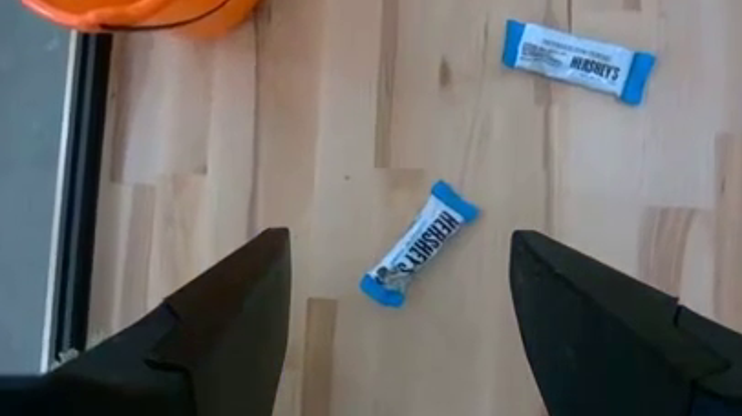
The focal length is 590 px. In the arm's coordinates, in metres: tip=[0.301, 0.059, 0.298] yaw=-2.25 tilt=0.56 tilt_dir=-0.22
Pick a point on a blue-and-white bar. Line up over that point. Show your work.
Blue-and-white bar: at (421, 241)
Going straight down, the gripper lands at: (486, 243)
Gap right in the image: about -0.042 m
Gap up in the image: about 0.002 m
Image right, in the arm's axes = (cos(yaw), sin(yaw)) = (cos(-2.25), sin(-2.25)) = (-0.628, -0.778)
Image up, in the arm's axes = (-sin(yaw), cos(yaw)) = (0.778, -0.628)
Move = gap right * image right + gap up * image up = -0.042 * (-0.628, -0.778) + 0.002 * (0.778, -0.628) = (0.028, 0.031) m
Goal = tip + move = (0.301, 0.059) + (0.028, 0.031) = (0.329, 0.090) m
Distance to move = sqrt(0.028^2 + 0.031^2) = 0.042 m
Lined up already (within 0.02 m)? 0.042 >= 0.02, so no
